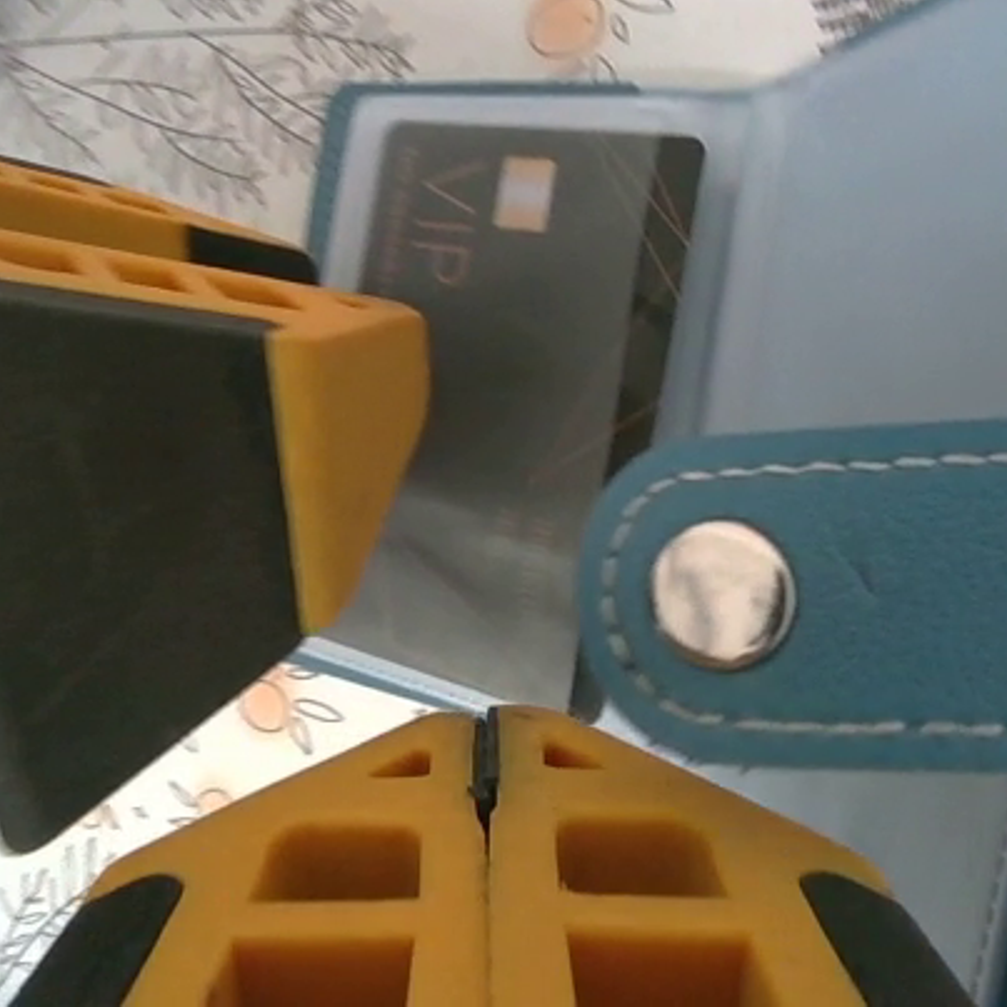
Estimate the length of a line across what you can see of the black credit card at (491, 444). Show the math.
Physical size ≈ 8.6 cm
Edge pixels: (450, 679), (547, 130)
Apparent size = √((547 − 450)² + (679 − 130)²) = 558 px
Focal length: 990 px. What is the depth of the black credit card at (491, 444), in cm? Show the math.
Depth = focal length × physical size / apparent size = 990 × 8.6 / 558 = 15.3 cm
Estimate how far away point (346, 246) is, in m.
0.167
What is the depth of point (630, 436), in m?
0.142
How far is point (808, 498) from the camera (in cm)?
6.3
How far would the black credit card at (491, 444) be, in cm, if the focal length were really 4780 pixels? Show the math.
Depth = focal length × physical size / apparent size = 4780 × 8.6 / 558 = 73.7 cm
